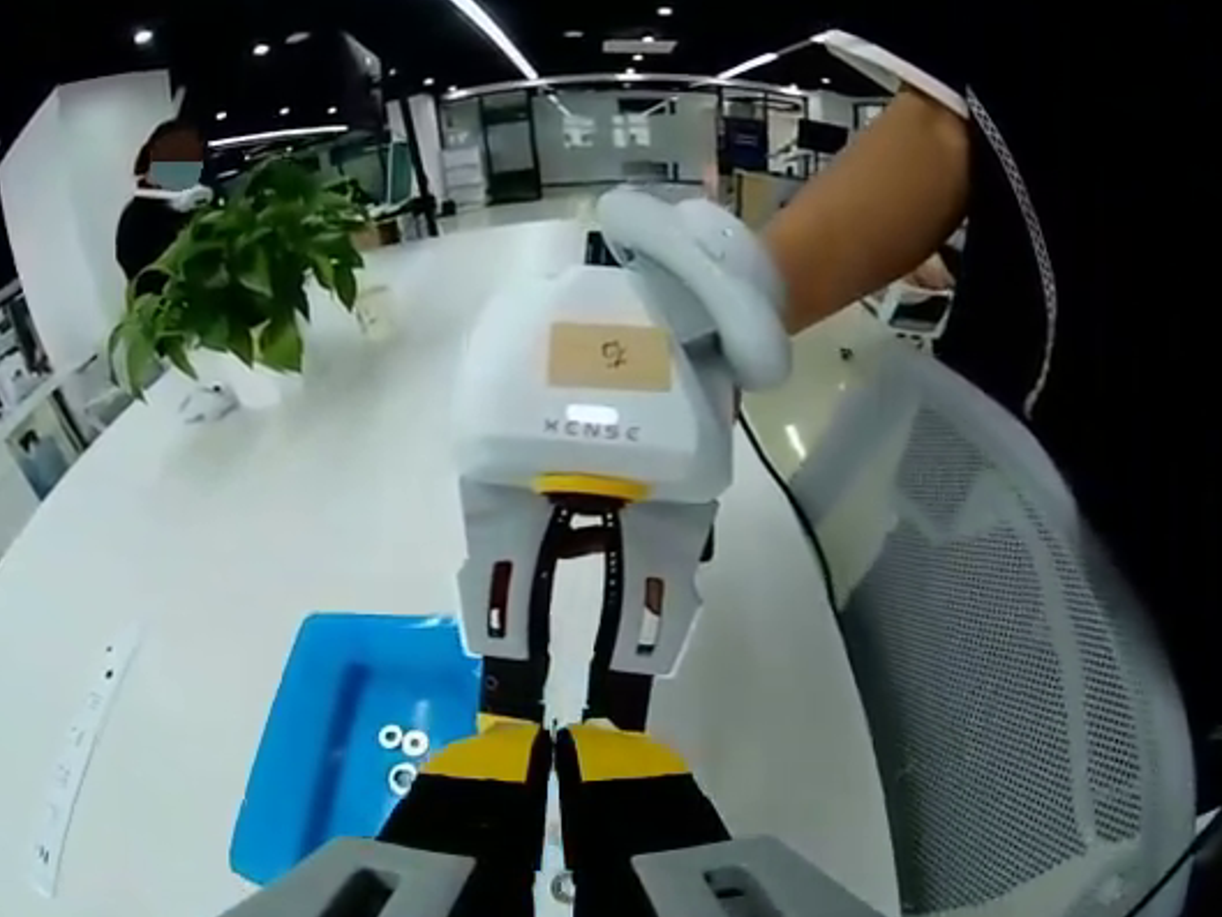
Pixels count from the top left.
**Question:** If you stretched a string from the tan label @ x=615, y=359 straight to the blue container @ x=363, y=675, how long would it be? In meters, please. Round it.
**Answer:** Just about 0.27 m.

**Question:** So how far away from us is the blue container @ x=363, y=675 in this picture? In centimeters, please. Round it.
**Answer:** I'd estimate 29 cm.

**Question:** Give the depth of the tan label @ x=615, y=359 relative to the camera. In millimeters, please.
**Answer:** The depth is 97 mm.

